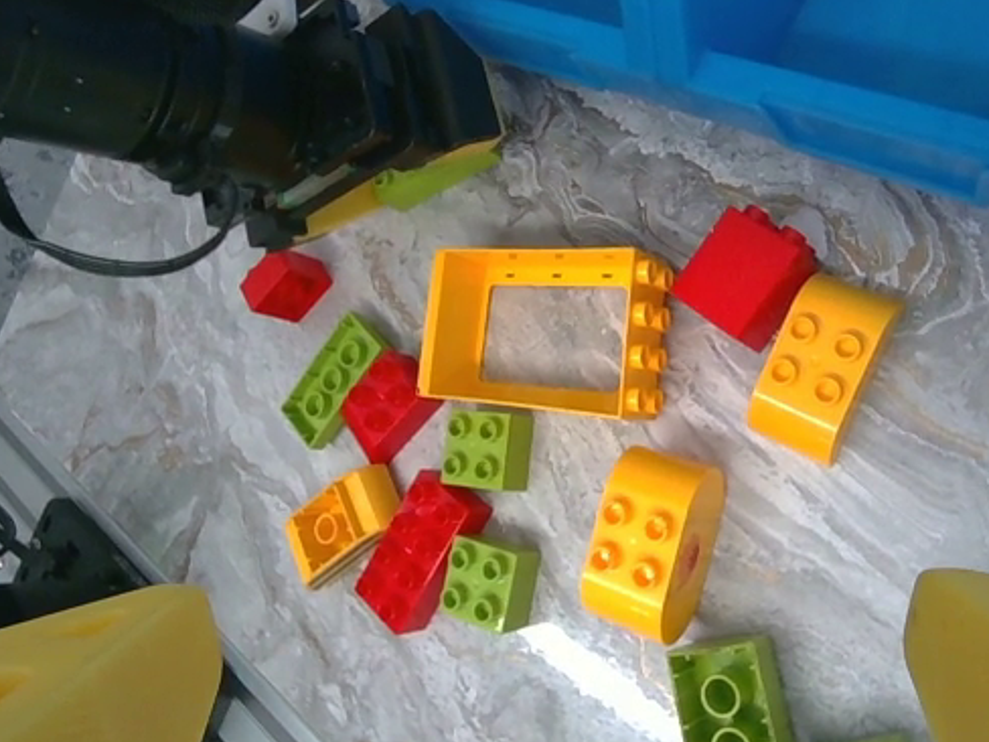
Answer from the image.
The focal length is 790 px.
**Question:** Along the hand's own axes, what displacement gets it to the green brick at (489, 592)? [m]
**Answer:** Left 0.025 metres / down 0.161 metres / forward 0.167 metres.

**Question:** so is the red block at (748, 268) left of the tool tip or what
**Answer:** No.

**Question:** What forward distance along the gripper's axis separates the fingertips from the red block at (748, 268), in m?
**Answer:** Approximately 0.186 metres.

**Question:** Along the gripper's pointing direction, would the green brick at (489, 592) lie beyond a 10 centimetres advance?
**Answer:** Yes.

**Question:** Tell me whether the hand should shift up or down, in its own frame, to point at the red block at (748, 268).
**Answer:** Down.

